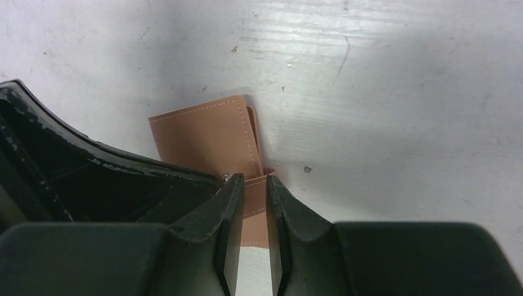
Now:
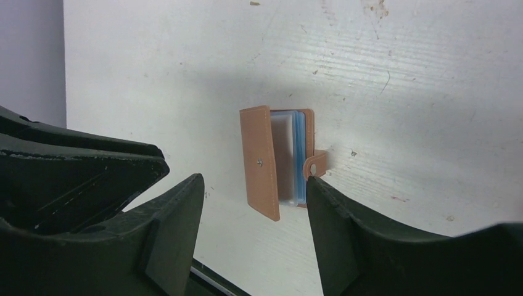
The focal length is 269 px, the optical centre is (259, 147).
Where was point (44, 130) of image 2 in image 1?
moved
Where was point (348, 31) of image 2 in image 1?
out of view
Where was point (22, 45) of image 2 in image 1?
out of view
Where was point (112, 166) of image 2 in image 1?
moved
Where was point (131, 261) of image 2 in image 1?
on the gripper
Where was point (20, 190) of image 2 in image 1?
moved
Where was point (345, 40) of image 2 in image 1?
out of view
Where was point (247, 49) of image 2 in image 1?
[130, 21]
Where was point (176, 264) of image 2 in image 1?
on the gripper
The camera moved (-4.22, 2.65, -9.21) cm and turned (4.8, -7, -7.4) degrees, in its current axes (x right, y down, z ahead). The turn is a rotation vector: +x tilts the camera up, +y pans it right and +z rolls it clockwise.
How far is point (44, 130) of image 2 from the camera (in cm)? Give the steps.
Match in image 1: it moved, so can't triangulate
Depth by eye ≈ 15.9 cm
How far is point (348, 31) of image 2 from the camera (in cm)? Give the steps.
Match in image 1: out of view, so can't triangulate
Depth by eye ≈ 23.9 cm
